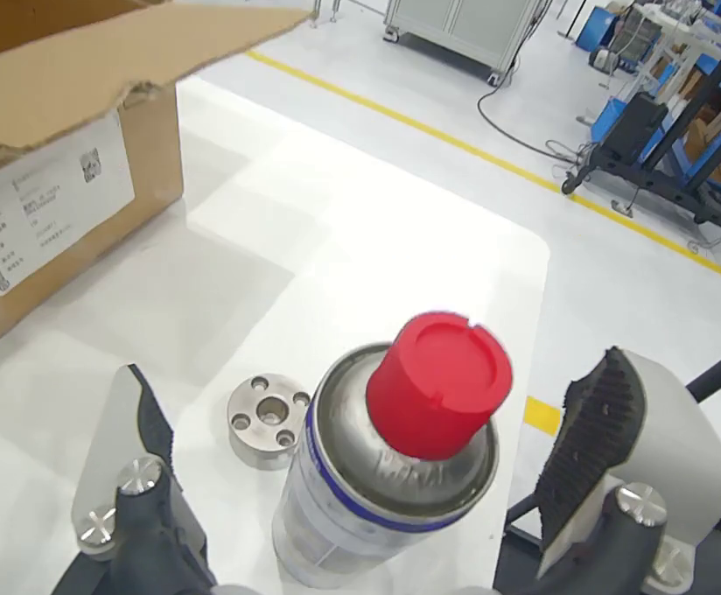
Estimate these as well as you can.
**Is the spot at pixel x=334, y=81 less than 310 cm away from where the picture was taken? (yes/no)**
Yes

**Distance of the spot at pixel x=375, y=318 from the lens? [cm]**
Somewhere near 36.7 cm.

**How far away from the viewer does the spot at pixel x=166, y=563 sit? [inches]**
2.5 in from the camera.

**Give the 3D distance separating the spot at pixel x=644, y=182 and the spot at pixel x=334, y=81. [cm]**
That's roughly 175.3 cm.

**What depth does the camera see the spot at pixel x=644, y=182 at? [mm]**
Approximately 2220 mm.

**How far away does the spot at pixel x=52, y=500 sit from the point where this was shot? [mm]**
221 mm from the camera.

